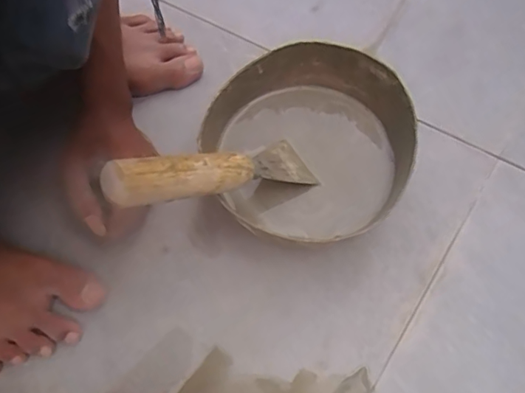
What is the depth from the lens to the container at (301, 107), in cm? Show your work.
Edge pixels: (196, 142), (416, 142)
Real span across the view ≈ 20.0 cm
Span in pixels = 416 - 196 = 220 px
Focal length ≈ 480 px
Depth = focal length × real span / span in pixels = 480 × 20.0 / 220 = 43.6 cm
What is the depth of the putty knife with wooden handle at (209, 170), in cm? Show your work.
Edge pixels: (99, 185), (304, 163)
Real span across the view ≈ 16.1 cm
Span in pixels = √((304 - 99)² + (185 - 163)²) = 206 px
Depth = focal length × real span / span in pixels = 480 × 16.1 / 206 = 37.5 cm
